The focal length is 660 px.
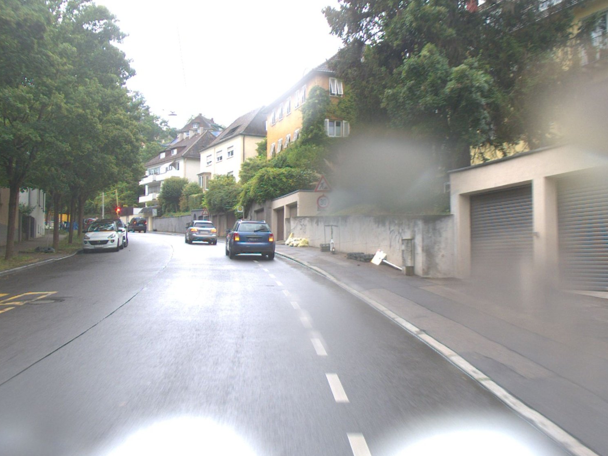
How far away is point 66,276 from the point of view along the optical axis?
1804 centimetres

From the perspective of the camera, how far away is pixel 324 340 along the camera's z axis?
28.5 ft

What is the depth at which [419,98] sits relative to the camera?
64.5 ft

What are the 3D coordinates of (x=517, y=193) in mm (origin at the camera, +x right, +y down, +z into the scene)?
(5021, -764, 15355)

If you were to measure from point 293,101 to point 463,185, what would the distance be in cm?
4372

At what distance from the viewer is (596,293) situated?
12334 mm

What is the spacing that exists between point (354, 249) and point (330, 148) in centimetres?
2799

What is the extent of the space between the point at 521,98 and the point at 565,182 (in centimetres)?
1008

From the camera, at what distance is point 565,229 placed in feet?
45.2

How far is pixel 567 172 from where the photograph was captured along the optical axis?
13.4 metres

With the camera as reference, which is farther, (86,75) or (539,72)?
(86,75)

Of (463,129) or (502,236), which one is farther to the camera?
(463,129)

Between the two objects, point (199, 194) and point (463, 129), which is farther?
point (199, 194)

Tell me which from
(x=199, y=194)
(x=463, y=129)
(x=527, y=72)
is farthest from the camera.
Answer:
(x=199, y=194)

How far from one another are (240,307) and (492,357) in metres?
5.19

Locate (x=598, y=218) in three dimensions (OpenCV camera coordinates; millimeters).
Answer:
(5809, -176, 12850)

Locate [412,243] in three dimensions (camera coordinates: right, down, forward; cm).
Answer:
(297, 42, 1791)

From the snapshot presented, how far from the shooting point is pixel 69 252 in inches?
1242

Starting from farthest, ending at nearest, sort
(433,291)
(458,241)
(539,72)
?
(539,72), (458,241), (433,291)

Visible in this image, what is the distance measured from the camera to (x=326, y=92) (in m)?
53.6

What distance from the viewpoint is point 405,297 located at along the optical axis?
1296 centimetres

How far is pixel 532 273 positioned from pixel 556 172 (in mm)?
2408

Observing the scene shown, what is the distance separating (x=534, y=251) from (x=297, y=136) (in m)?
44.2
